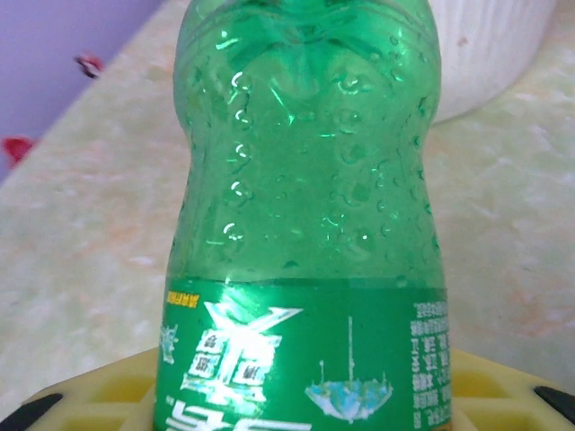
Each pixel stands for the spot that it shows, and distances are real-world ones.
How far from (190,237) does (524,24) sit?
0.266 meters

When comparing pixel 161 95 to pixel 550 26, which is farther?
pixel 161 95

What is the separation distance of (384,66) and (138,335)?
27.7 centimetres

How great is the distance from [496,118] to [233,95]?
270mm

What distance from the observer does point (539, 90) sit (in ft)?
0.877

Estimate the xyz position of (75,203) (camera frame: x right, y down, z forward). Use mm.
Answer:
(-237, -14, 383)

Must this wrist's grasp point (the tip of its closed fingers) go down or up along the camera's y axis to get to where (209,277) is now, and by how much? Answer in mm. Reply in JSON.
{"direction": "up", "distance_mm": 27}

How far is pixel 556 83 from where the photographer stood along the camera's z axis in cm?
26.6

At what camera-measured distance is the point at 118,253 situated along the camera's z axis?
324 mm

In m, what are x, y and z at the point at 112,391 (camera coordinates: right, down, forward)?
(-0.036, 0.036, 0.071)

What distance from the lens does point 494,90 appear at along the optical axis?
265 millimetres

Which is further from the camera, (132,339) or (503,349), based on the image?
(132,339)

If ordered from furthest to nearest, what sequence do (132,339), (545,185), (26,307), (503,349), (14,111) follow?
1. (14,111)
2. (26,307)
3. (132,339)
4. (545,185)
5. (503,349)

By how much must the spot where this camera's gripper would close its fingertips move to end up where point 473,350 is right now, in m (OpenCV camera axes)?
(0.103, 0.041, 0.106)

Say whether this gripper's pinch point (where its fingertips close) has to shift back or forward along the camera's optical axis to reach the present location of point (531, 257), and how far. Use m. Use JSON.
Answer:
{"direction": "forward", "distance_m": 0.119}

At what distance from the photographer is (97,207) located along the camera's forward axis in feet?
1.202

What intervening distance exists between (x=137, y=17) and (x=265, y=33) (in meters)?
0.676

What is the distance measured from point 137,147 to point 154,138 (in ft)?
0.077

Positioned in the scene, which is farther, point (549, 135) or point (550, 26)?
point (550, 26)

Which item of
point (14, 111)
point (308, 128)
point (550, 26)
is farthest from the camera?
point (14, 111)

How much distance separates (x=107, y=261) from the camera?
1.062ft

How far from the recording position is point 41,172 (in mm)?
434

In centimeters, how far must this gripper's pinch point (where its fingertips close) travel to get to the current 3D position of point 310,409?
4.8

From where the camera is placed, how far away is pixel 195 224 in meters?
0.062

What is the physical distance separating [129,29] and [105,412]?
69.4 cm

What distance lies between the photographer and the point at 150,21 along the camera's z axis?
1.805 ft

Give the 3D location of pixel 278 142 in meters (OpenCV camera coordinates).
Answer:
(-0.002, -0.013, 0.060)
